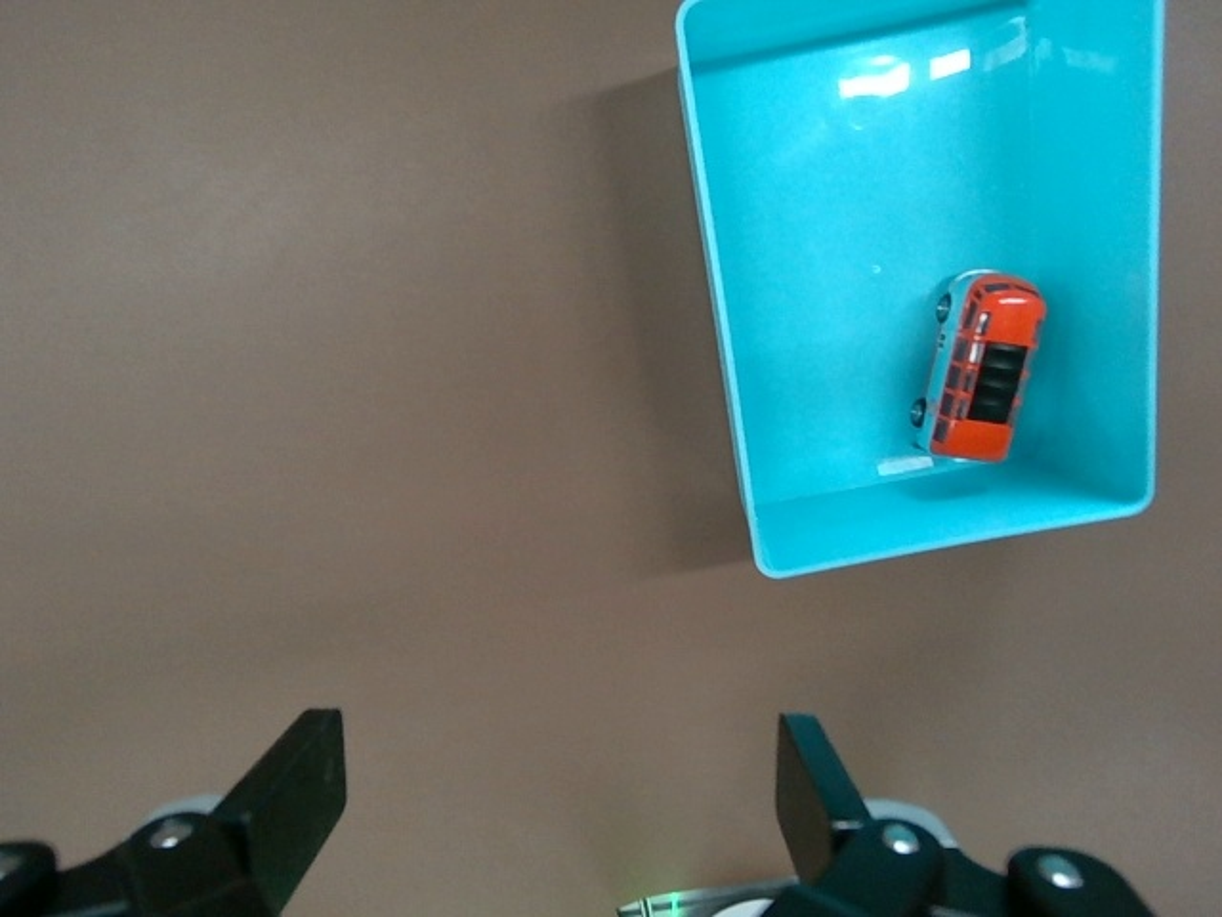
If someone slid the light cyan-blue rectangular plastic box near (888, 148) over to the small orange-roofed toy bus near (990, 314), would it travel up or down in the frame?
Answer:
Down.
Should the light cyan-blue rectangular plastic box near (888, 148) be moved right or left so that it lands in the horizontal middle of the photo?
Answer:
Left.
